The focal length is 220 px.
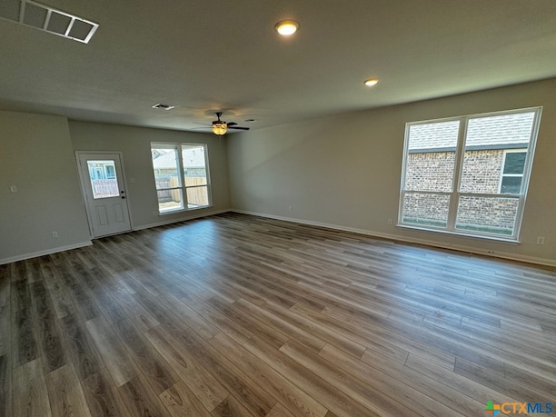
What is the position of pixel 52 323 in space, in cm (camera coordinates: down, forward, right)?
(122, 231, -238)

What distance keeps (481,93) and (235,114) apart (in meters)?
4.23

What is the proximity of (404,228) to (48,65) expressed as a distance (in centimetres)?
575

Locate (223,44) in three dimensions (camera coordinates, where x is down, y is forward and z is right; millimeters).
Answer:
(-1460, 1996, -490)

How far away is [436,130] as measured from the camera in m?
4.13

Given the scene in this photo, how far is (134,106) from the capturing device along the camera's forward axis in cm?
382

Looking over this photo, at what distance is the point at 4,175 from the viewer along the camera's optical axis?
3802 millimetres

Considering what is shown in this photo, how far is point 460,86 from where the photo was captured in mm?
3344

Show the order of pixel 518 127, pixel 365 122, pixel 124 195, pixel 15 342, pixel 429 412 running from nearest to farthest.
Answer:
1. pixel 429 412
2. pixel 15 342
3. pixel 518 127
4. pixel 365 122
5. pixel 124 195

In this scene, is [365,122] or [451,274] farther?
[365,122]

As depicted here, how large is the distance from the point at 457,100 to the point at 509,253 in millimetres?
2633

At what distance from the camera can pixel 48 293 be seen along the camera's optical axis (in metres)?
2.89

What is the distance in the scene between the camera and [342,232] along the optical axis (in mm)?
5280

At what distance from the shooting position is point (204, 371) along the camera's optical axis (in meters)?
1.73

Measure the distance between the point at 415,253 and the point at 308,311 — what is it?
8.48 feet

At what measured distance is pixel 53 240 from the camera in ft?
14.3

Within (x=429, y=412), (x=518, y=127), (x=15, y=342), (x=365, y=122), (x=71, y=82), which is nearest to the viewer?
(x=429, y=412)

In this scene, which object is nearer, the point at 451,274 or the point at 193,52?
the point at 193,52

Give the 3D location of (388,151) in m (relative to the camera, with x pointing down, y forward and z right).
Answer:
(-1.16, 4.59, 2.24)

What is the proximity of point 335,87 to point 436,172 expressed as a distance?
2.55 metres

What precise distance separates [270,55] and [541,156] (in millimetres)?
4108

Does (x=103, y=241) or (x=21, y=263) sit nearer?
(x=21, y=263)

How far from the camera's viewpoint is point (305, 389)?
5.14 feet
